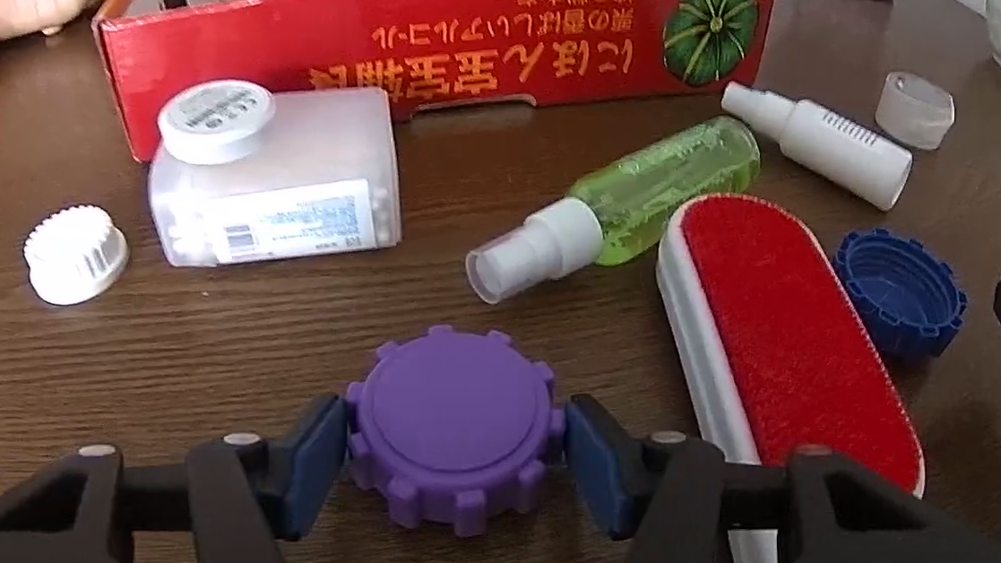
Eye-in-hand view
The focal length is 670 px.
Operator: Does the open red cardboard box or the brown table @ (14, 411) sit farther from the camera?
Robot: The open red cardboard box.
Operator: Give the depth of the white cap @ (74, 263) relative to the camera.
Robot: About 21 cm.
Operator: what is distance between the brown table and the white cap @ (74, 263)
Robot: About 6 cm.
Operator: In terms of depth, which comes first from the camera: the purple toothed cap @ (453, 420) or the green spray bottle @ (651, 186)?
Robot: The purple toothed cap.
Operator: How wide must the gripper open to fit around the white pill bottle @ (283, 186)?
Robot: About 6 cm.
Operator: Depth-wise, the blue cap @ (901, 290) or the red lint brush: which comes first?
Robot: The red lint brush.
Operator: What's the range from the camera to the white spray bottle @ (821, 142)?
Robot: About 26 cm.
